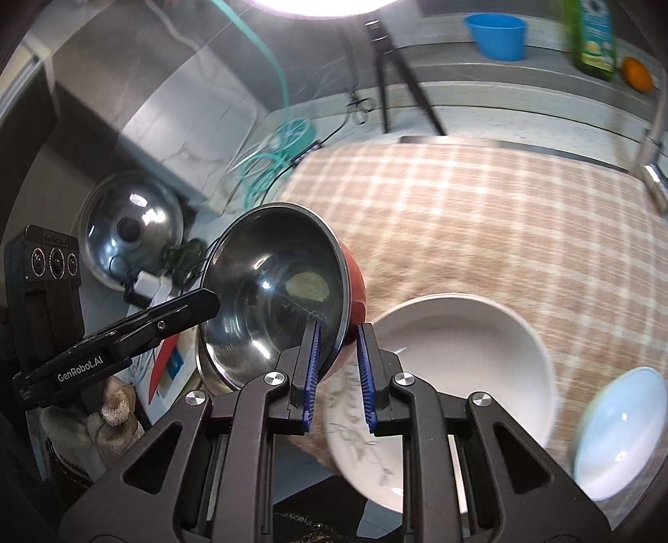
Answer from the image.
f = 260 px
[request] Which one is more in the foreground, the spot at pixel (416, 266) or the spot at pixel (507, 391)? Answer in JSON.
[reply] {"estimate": "spot at pixel (507, 391)"}
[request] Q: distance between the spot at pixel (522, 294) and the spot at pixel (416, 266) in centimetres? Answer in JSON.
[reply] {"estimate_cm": 11.5}
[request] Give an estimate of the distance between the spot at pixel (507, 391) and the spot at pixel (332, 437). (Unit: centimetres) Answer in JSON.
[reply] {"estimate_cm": 14.8}
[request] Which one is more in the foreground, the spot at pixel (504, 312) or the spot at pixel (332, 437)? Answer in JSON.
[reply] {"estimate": "spot at pixel (504, 312)"}
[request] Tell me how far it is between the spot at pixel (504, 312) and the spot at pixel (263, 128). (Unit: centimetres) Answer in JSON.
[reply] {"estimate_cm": 67.2}
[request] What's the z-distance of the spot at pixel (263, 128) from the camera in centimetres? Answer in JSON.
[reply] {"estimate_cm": 60.0}
